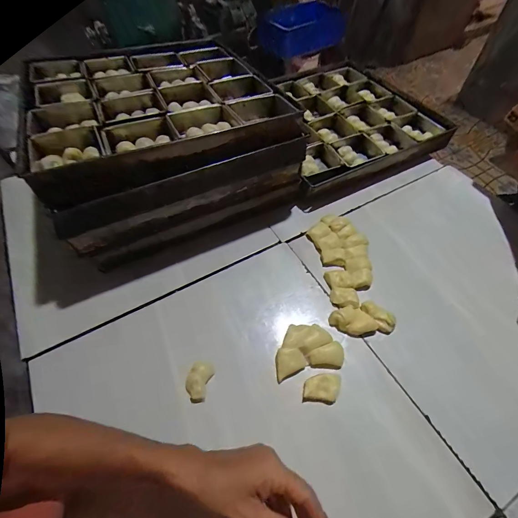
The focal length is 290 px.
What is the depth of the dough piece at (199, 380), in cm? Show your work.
Edges: (206, 362), (191, 402)
True size ≈ 6.5 cm
Size in the image = √((206 - 191)² + (402 - 362)²) = 43 px
Distance from the camera = focal length × true size / size in the image = 290 × 6.5 / 43 = 43.8 cm
